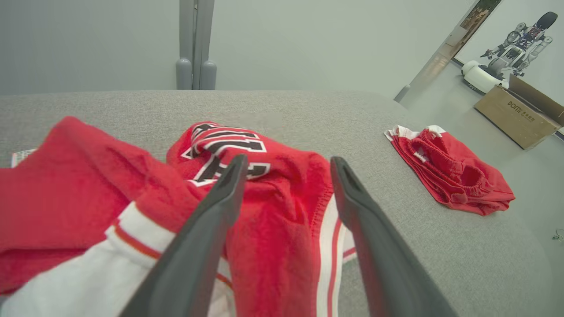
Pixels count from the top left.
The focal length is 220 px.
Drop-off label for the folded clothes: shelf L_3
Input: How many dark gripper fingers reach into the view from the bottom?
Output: Two gripper fingers reach into the view.
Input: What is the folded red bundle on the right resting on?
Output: It is resting on the grey tabletop.
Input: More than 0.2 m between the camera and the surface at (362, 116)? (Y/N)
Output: Y
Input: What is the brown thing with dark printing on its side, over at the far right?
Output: It is a cardboard box.
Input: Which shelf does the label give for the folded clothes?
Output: Shelf L_3
